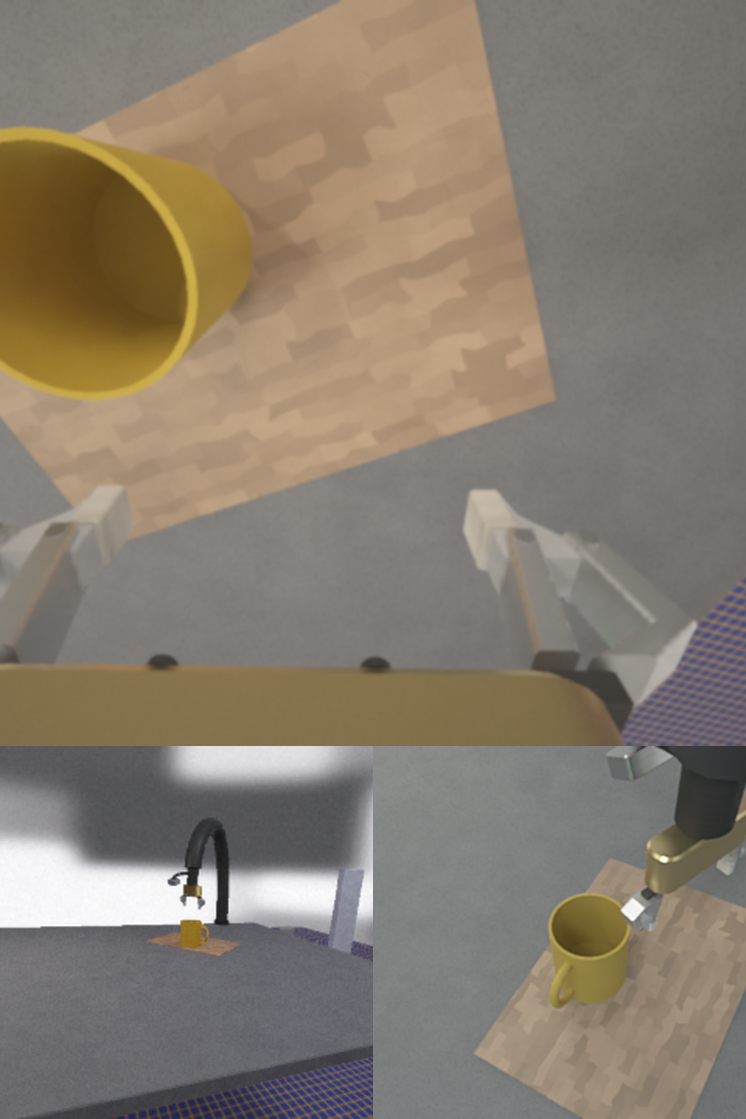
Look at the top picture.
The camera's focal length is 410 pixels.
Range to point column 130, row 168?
11.2 centimeters
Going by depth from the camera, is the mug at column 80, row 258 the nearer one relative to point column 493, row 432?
yes
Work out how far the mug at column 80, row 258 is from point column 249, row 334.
9.1 centimeters
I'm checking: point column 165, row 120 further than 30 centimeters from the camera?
no
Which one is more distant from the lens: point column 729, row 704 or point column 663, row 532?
point column 729, row 704
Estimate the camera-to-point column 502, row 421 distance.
27.4 centimeters
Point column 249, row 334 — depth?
23.3 centimeters
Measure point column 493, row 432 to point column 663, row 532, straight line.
16.2 centimeters
